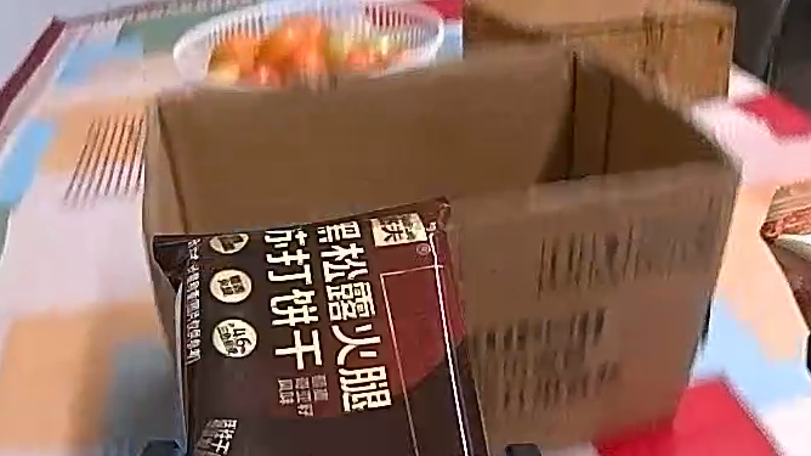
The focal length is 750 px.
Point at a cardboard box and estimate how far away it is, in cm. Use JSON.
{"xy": [588, 193], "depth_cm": 25.6}
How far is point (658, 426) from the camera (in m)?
0.350
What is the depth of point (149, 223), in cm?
26.2
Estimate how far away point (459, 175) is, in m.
0.407
